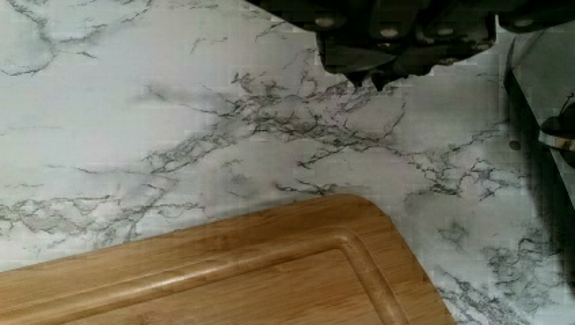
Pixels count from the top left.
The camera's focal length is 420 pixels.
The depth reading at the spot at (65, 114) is 21.6 centimetres.
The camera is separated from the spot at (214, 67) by 23.7 centimetres.
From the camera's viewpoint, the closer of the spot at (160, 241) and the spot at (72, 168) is the spot at (160, 241).
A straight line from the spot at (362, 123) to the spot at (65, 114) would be 15.4 centimetres long.
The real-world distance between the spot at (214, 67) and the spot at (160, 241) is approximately 11.0 centimetres.
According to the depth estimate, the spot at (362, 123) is 22.3 centimetres from the camera.
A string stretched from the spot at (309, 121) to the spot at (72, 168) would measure 11.9 centimetres.
